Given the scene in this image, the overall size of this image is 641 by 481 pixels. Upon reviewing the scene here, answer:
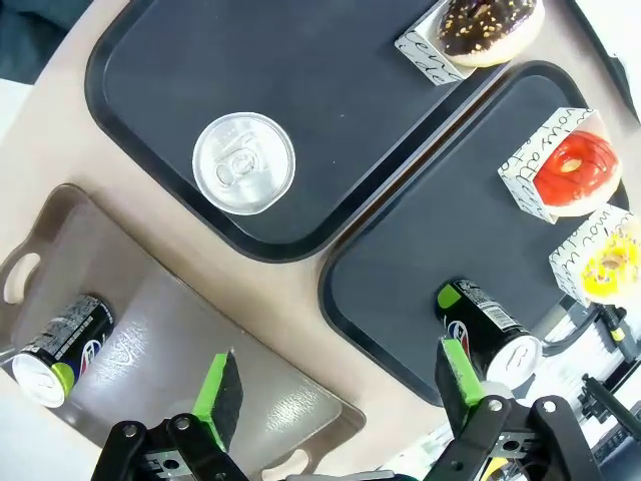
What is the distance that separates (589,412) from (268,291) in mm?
858

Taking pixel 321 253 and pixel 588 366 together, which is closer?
pixel 321 253

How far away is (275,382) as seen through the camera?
35.7cm

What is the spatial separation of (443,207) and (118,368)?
369mm

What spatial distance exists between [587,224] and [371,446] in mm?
373

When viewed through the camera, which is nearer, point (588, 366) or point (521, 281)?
point (521, 281)

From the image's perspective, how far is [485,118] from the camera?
0.945 feet

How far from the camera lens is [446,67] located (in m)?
0.230

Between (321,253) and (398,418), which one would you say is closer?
(321,253)

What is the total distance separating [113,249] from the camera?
294mm

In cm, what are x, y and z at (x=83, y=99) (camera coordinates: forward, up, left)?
(25.0, 12.6, 20.5)

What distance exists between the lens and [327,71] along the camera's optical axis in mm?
265

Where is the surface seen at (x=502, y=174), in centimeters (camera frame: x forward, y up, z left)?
(30.1, 6.5, -16.7)

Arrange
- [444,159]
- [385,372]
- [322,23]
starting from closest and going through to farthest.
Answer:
[322,23] → [444,159] → [385,372]

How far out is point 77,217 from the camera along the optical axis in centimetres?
28.1

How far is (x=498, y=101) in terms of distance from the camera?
0.931 feet

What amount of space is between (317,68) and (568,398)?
2.824 feet

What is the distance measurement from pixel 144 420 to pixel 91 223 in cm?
24.2

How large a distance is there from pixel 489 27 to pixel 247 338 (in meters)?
0.327

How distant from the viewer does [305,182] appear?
294 mm

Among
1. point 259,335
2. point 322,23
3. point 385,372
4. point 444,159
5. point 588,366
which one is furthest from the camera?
point 588,366

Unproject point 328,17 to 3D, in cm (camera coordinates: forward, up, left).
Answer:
(25.0, 18.1, -0.6)

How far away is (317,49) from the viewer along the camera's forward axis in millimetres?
259
